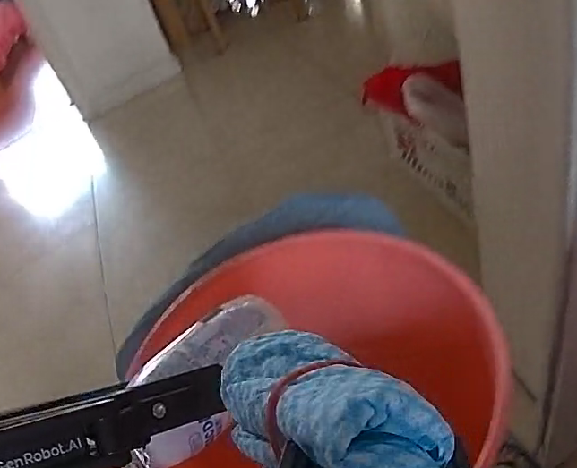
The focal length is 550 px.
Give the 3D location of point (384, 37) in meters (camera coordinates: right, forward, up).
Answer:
(0.313, 1.817, 0.697)

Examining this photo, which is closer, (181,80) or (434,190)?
(434,190)

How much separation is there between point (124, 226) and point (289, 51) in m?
0.94

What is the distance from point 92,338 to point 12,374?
0.24 metres

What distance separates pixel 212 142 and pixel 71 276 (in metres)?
0.56

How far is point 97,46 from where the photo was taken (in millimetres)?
2017

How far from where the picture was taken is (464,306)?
0.909 ft

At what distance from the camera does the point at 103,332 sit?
1.16m

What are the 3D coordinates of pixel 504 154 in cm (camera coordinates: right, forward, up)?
(19.9, 48.3, 7.9)

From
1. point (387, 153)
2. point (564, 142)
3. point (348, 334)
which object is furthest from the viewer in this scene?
point (387, 153)

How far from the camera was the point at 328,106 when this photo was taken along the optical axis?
5.090ft

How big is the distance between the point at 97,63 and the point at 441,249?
1.66 meters

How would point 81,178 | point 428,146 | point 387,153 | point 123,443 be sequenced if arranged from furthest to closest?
point 81,178 > point 387,153 > point 428,146 > point 123,443

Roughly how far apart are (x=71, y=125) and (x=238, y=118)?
35.62 inches

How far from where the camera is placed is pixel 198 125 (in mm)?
1723

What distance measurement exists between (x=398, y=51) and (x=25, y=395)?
4.763 ft

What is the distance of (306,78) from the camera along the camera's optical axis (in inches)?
68.30

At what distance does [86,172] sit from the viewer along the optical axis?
1.76 meters

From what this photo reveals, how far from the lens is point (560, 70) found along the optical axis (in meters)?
0.30

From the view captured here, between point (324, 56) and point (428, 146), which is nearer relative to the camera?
point (428, 146)

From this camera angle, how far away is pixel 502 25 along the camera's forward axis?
0.39 meters

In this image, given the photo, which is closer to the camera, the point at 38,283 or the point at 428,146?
the point at 428,146

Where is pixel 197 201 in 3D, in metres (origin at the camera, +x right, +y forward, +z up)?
(-0.234, 1.399, 0.085)
